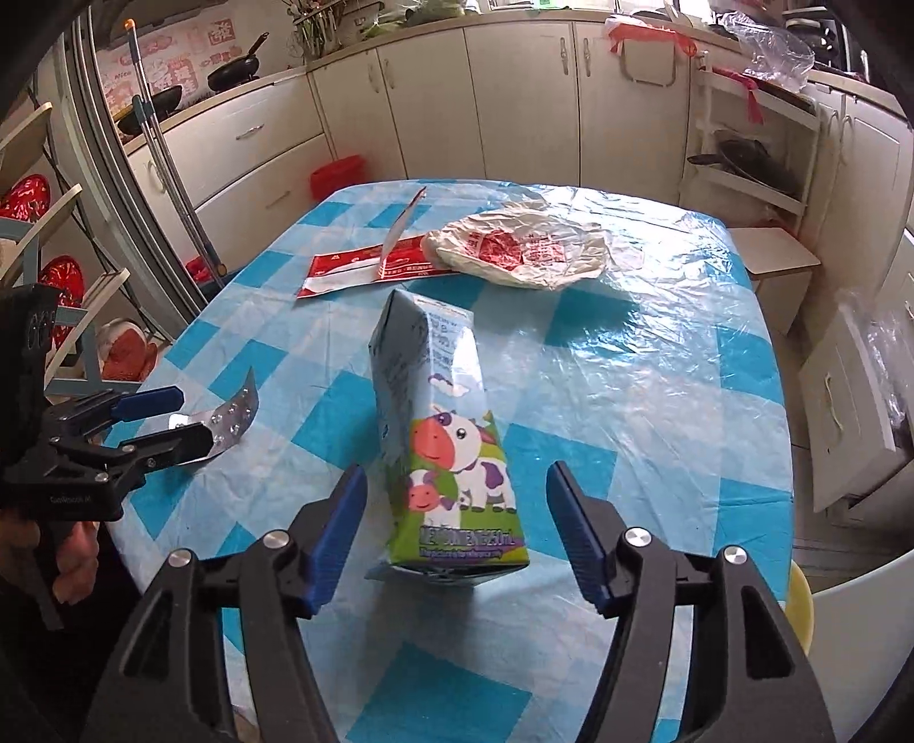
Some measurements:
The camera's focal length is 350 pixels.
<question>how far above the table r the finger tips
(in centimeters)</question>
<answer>2.4 cm</answer>
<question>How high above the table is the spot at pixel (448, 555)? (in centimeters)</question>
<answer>5.3 cm</answer>
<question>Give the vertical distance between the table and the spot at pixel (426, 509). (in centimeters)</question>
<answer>5.7 cm</answer>
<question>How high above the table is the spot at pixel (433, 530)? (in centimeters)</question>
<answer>5.6 cm</answer>
